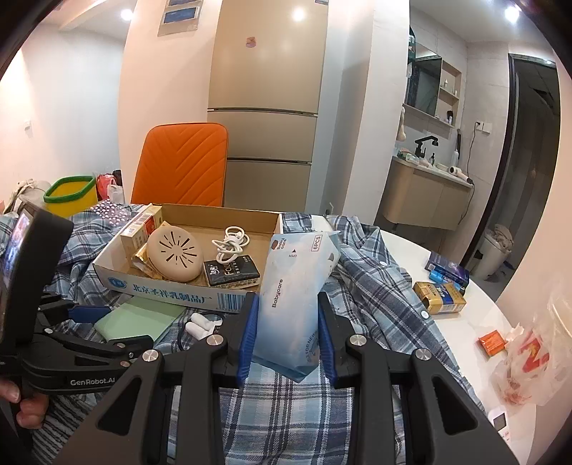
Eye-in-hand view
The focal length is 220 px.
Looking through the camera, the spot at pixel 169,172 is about 61 centimeters away.
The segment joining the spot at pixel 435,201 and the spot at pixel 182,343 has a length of 158 centimeters.
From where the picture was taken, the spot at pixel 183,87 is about 112 centimeters away.
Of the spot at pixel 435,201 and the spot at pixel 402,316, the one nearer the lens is the spot at pixel 402,316.
